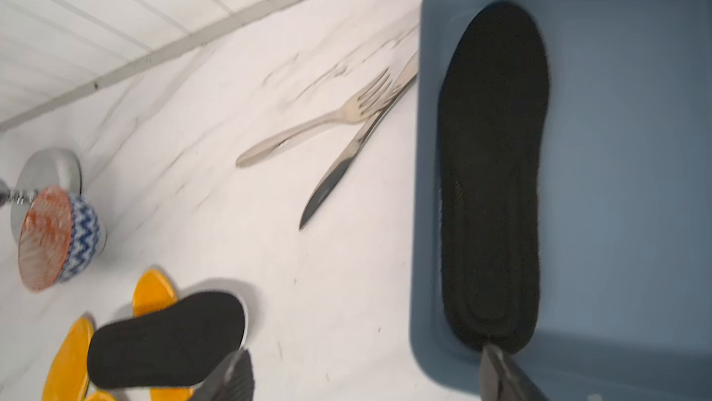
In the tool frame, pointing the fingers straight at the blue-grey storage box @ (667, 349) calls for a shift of 18 cm to the right and 9 cm down.
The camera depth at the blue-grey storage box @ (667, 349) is 20 cm.
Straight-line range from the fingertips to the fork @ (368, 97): 25 cm.
